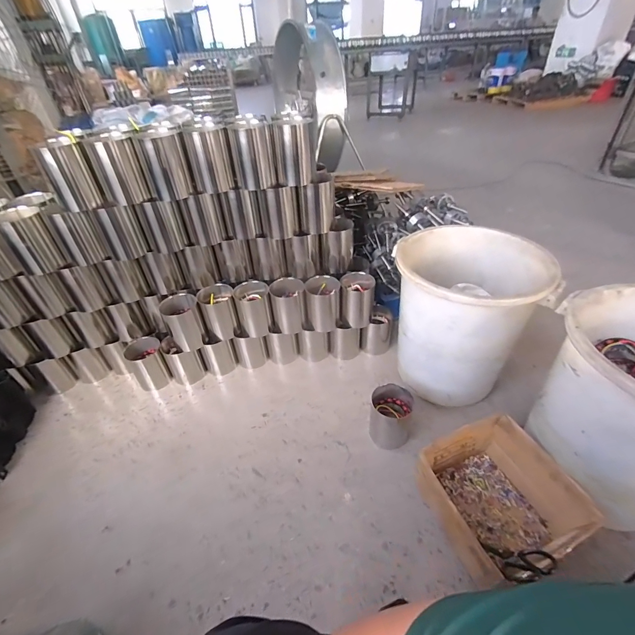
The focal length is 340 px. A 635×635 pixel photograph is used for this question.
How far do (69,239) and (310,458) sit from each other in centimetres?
95.2

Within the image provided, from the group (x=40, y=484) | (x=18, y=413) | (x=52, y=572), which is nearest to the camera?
(x=52, y=572)

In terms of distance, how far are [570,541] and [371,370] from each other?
28.09 inches

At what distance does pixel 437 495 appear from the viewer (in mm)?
789

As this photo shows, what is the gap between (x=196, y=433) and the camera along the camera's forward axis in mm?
1109

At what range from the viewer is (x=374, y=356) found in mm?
1348

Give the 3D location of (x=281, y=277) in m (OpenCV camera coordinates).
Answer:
(-0.133, -0.148, 1.234)

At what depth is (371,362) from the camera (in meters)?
1.323

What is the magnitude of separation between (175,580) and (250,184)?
1.047 metres

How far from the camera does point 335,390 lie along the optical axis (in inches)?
47.30

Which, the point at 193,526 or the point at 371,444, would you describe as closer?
the point at 193,526

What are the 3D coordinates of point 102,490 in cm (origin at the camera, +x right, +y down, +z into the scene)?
(-60.7, 48.8, 95.0)

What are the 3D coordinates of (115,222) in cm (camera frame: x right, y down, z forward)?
(-58.4, -27.6, 97.4)

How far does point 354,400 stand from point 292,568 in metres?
0.513

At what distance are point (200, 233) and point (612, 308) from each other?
1.159 m

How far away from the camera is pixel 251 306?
115.0 centimetres

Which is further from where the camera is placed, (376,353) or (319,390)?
(376,353)

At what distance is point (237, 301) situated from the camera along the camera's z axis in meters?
1.148

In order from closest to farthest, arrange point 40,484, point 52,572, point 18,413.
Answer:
point 52,572
point 40,484
point 18,413

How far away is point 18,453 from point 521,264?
165.3 centimetres

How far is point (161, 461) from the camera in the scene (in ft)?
3.329

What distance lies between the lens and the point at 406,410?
100.7cm

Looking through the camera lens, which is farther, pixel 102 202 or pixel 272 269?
pixel 272 269
